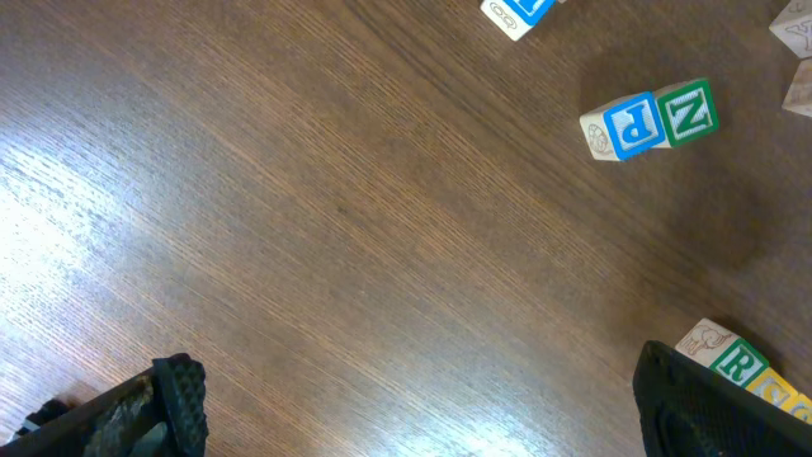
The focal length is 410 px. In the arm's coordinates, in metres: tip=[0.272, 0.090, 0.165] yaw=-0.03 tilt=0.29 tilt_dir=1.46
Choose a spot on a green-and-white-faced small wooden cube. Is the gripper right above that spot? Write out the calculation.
Green-and-white-faced small wooden cube: at (687, 105)
Spot straight below the gripper: (397, 236)
Gap right in the picture ~ 0.161 m
Gap up in the picture ~ 0.081 m
Picture right, in the arm's axes = (cos(yaw), sin(yaw)) = (cos(-0.03), sin(-0.03)) = (1.000, -0.030)
Picture up, in the arm's axes = (-sin(yaw), cos(yaw)) = (0.030, 1.000)
Move = gap right * picture right + gap up * picture up = 0.161 * (1.000, -0.030) + 0.081 * (0.030, 1.000) = (0.163, 0.076) m
Goal = tip + move = (0.272, 0.090) + (0.163, 0.076) = (0.435, 0.166) m
Length of the move = sqrt(0.163**2 + 0.076**2) = 0.180 m
Lined up (within 0.02 m)? 0.180 >= 0.02, so no
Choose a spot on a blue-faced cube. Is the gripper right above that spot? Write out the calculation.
Blue-faced cube: at (622, 127)
Spot straight below the gripper: (397, 236)
Gap right in the picture ~ 0.125 m
Gap up in the picture ~ 0.069 m
Picture right, in the arm's axes = (cos(yaw), sin(yaw)) = (cos(-0.03), sin(-0.03)) = (1.000, -0.030)
Picture up, in the arm's axes = (-sin(yaw), cos(yaw)) = (0.030, 1.000)
Move = gap right * picture right + gap up * picture up = 0.125 * (1.000, -0.030) + 0.069 * (0.030, 1.000) = (0.127, 0.065) m
Goal = tip + move = (0.272, 0.090) + (0.127, 0.065) = (0.399, 0.155) m
Length of the move = sqrt(0.127**2 + 0.065**2) = 0.143 m
Lined up (within 0.02 m)? 0.143 >= 0.02, so no
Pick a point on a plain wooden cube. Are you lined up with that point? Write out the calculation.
Plain wooden cube: at (791, 27)
Spot straight below the gripper: (397, 236)
Gap right in the picture ~ 0.233 m
Gap up in the picture ~ 0.129 m
Picture right, in the arm's axes = (cos(yaw), sin(yaw)) = (cos(-0.03), sin(-0.03)) = (1.000, -0.030)
Picture up, in the arm's axes = (-sin(yaw), cos(yaw)) = (0.030, 1.000)
Move = gap right * picture right + gap up * picture up = 0.233 * (1.000, -0.030) + 0.129 * (0.030, 1.000) = (0.237, 0.122) m
Goal = tip + move = (0.272, 0.090) + (0.237, 0.122) = (0.509, 0.212) m
Length of the move = sqrt(0.237**2 + 0.122**2) = 0.267 m
Lined up (within 0.02 m)? 0.267 >= 0.02, so no
